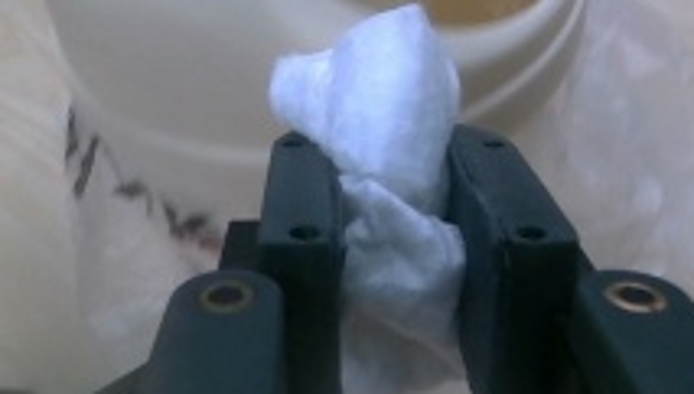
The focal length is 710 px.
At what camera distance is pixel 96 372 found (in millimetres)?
264

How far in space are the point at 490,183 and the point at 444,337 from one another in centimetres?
2.0

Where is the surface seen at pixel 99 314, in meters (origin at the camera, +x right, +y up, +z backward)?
(-0.097, -0.045, -0.278)

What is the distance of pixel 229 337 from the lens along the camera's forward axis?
0.07 m

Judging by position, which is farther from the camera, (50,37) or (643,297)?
(50,37)

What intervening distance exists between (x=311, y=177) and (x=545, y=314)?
3.2 cm

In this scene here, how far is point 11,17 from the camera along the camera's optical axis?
1.302 feet

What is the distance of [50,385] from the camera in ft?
0.86

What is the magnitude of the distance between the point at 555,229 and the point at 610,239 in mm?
198

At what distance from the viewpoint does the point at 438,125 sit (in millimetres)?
97

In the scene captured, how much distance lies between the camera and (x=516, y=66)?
148 mm

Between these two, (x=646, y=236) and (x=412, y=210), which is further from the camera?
(x=646, y=236)

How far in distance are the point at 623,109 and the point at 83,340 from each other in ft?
0.79

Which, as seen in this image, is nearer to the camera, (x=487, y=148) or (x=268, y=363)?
(x=268, y=363)

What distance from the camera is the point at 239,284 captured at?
0.07 meters

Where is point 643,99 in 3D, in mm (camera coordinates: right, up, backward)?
(129, 43, -311)

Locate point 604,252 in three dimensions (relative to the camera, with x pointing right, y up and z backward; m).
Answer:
(0.092, -0.019, -0.260)

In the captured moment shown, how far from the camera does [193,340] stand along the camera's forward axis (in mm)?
64

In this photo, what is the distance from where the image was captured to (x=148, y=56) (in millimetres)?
139

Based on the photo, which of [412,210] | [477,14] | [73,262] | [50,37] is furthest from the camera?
[50,37]

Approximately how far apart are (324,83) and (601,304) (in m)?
0.05

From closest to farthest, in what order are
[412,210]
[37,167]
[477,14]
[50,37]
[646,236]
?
[412,210]
[477,14]
[646,236]
[37,167]
[50,37]
